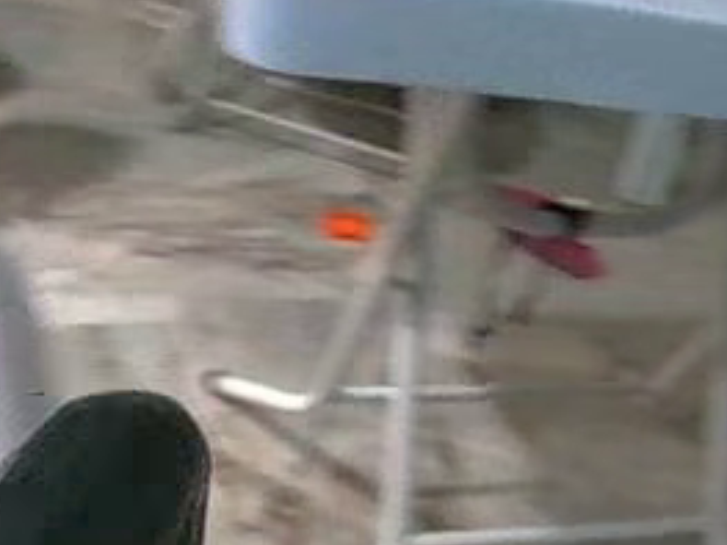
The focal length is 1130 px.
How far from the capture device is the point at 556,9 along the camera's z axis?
441mm

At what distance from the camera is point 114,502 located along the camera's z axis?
3.22 inches

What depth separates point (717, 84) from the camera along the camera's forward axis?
469mm

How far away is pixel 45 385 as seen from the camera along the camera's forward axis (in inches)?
19.45

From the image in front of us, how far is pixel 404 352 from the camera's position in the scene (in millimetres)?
987

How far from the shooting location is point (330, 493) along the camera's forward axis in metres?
1.268
